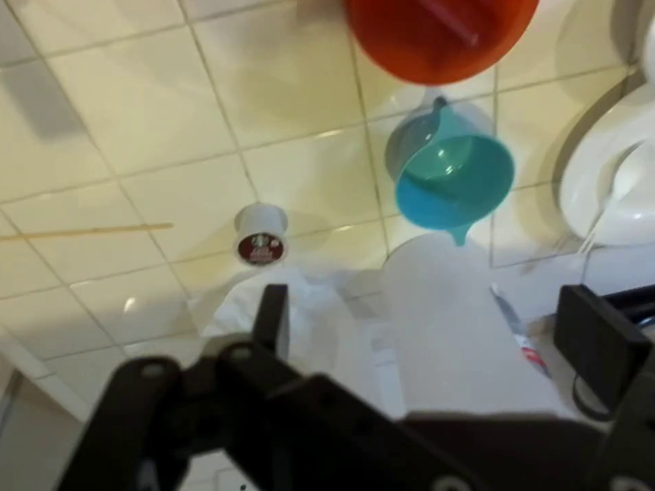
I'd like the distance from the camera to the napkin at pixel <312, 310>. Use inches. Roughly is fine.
22 in

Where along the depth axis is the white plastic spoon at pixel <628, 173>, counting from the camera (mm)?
476 mm

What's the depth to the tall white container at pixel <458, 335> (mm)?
428 mm

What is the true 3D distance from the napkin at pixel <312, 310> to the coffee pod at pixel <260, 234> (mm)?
156 mm

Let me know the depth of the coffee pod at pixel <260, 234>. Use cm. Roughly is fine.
44 cm

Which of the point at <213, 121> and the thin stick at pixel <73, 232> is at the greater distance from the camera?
The thin stick at pixel <73, 232>

